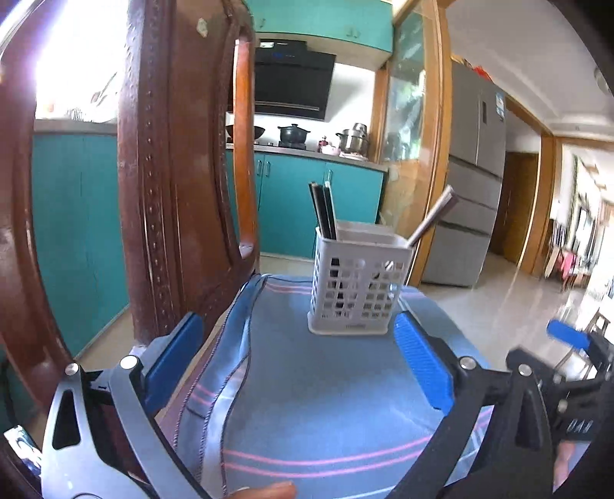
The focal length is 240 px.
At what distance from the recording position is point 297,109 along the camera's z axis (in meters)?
1.681

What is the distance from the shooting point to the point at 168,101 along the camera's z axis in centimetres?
14.5

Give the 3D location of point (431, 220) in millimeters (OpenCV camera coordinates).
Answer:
(179, -37, 279)

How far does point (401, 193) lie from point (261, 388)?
1.307 metres

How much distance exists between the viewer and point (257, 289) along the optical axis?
0.372 meters

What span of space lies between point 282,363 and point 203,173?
0.225m

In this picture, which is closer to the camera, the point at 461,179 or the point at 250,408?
the point at 250,408

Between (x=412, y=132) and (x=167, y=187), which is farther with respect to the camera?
(x=412, y=132)

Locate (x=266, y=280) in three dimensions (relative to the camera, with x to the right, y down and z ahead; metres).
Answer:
(-0.054, 0.056, 0.412)

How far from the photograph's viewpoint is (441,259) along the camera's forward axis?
1.474 metres

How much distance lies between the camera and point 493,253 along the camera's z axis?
298.4 centimetres

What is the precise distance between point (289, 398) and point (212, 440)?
0.291ft

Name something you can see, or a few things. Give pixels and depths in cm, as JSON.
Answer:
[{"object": "white slotted utensil holder", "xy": [357, 292], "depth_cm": 31.0}, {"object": "pale utensil", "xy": [432, 219], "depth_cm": 27.8}, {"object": "blue striped cloth", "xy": [307, 392], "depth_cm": 21.2}]

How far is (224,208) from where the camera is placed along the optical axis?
10.73 inches

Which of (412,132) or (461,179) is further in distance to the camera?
(461,179)

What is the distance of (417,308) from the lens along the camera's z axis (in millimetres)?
378

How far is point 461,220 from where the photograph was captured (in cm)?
138.7

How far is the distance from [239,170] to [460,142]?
160.7 centimetres
